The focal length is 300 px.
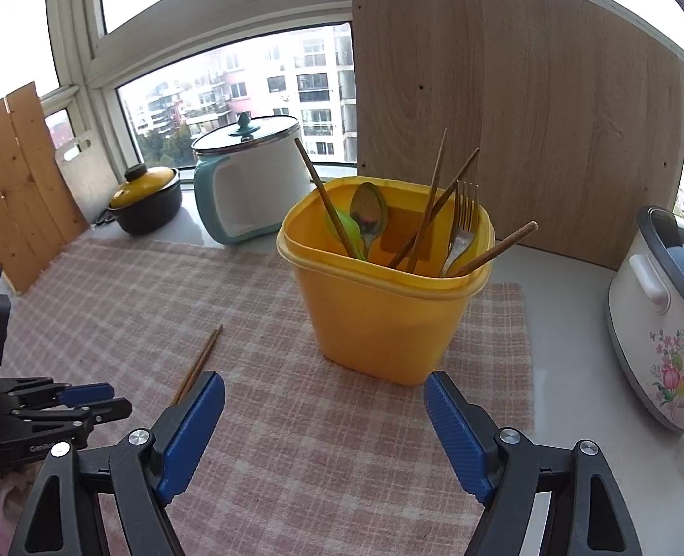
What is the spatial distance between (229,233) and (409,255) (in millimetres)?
263

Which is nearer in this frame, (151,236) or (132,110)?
(151,236)

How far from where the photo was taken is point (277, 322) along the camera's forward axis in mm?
324

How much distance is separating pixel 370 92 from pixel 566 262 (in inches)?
15.03

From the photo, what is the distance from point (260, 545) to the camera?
15.7 cm

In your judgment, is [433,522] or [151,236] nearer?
[433,522]

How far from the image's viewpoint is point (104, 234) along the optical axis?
0.531 metres

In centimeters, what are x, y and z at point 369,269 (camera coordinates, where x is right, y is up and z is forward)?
(1.5, 0.5, 16.8)

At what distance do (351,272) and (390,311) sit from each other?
35 mm

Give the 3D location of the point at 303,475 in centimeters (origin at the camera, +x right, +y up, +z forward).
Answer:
(-2.9, -15.7, 20.4)

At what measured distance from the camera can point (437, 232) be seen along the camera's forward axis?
0.834 ft

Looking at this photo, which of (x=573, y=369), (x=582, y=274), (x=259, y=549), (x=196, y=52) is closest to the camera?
(x=259, y=549)

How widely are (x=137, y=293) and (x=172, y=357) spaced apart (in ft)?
0.507

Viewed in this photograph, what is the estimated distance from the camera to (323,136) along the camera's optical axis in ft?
1.798

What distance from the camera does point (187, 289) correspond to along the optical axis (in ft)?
1.216

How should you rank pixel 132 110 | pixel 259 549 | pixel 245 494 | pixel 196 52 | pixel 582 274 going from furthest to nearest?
pixel 132 110 > pixel 196 52 > pixel 582 274 > pixel 245 494 > pixel 259 549

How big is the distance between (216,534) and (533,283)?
44.4 centimetres

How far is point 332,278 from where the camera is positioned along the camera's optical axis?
0.609 ft

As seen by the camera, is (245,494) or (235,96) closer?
(245,494)

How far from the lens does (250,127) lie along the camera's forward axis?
40.3 cm

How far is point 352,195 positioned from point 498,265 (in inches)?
9.44

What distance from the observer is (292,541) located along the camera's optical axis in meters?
0.162

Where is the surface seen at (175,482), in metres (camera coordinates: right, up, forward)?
(-0.045, -0.055, 0.059)
